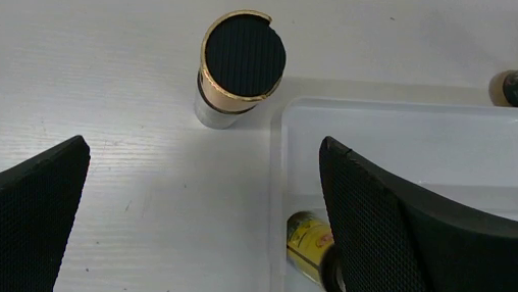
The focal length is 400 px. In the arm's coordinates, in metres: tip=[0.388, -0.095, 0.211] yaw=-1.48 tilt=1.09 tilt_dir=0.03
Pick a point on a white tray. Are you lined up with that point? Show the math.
White tray: at (476, 155)
Spot straight below the gripper: (187, 163)
Error right in the picture ≈ 0.261 m
Error up in the picture ≈ 0.007 m
Picture right, in the arm's axes = (cos(yaw), sin(yaw)) = (cos(-1.48), sin(-1.48)) = (0.091, -0.996)
Picture up, in the arm's axes = (-sin(yaw), cos(yaw)) = (0.996, 0.091)
Move = error right · picture right + error up · picture up = 0.261 · (0.091, -0.996) + 0.007 · (0.996, 0.091) = (0.031, -0.259) m
Target = tip + move = (0.388, -0.095) + (0.031, -0.259) = (0.419, -0.354) m
Distance to move = √(0.031² + (-0.259)²) = 0.261 m
Lined up (within 0.02 m)? 0.261 ≥ 0.02, so no
